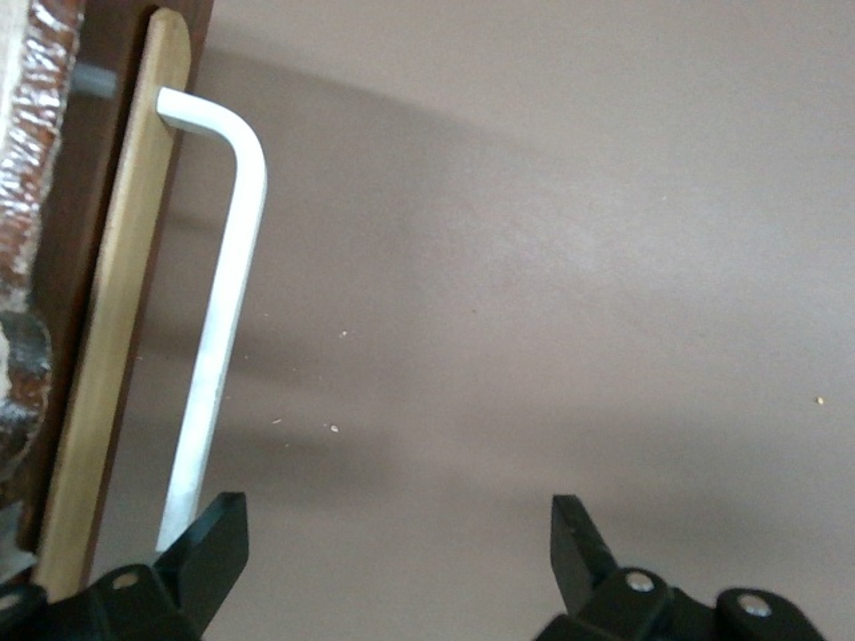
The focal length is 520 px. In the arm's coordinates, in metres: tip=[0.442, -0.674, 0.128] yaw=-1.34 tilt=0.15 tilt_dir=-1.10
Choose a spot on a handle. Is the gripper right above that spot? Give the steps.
Handle: pixel (219, 293)
Going straight down, the gripper lands at: (379, 421)
Gap right in the picture: about -0.050 m
Gap up in the picture: about 0.073 m
Picture right, in the arm's axes = (cos(yaw), sin(yaw)) = (cos(-1.34), sin(-1.34)) = (0.229, -0.973)
Picture up, in the arm's axes = (-sin(yaw), cos(yaw)) = (0.973, 0.229)
Move = gap right * picture right + gap up * picture up = -0.050 * (0.229, -0.973) + 0.073 * (0.973, 0.229) = (0.060, 0.065) m
Goal = tip + move = (0.442, -0.674) + (0.060, 0.065) = (0.502, -0.609) m
Length of the move = sqrt(0.060^2 + 0.065^2) = 0.088 m
Lined up (within 0.02 m)? 0.088 >= 0.02, so no
